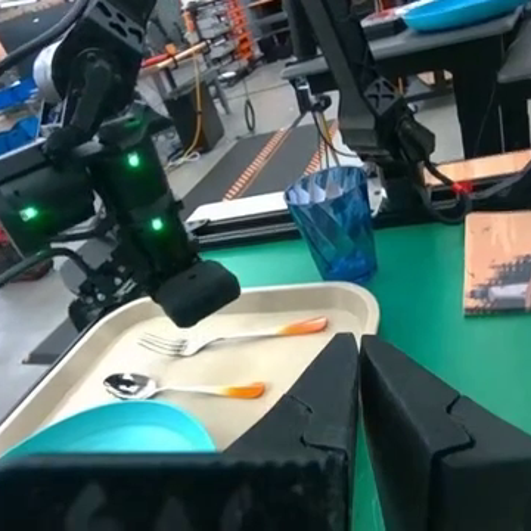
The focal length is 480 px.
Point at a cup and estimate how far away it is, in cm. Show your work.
Pixel: (338, 244)
Edges: (299, 231), (371, 222)
Size in the image = √((371 − 299)² + (231 − 222)²) = 73 px
True size ≈ 7.7 cm
Distance from the camera = focal length × true size / size in the image = 480 × 7.7 / 73 = 50.6 cm
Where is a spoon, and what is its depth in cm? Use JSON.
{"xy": [132, 385], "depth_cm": 49.0}
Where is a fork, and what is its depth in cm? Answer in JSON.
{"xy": [171, 347], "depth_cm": 52.9}
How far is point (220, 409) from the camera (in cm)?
43.0
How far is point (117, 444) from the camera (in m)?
0.41
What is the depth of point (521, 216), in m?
0.53
